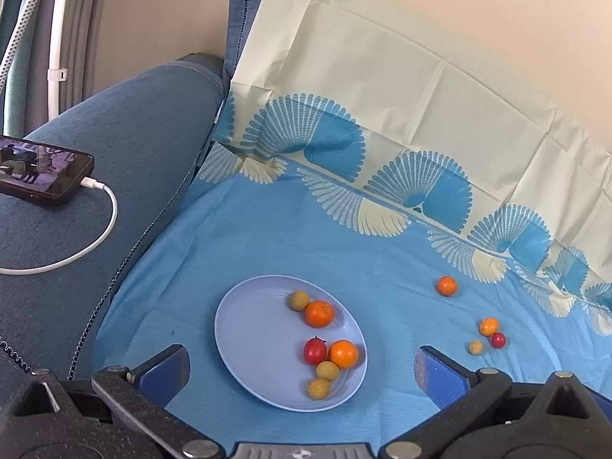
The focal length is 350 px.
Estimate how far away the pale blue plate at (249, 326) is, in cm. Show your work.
Real span ≈ 19.3 cm
Edge pixels: (225, 294), (354, 393)
Span in the image = √((354 - 225)² + (393 - 294)²) = 163 px
Depth = focal length × real span / span in the image = 350 × 19.3 / 163 = 41.4 cm
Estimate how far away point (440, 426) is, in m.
0.07
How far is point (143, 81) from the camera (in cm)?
46.7
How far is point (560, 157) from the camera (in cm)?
66.5
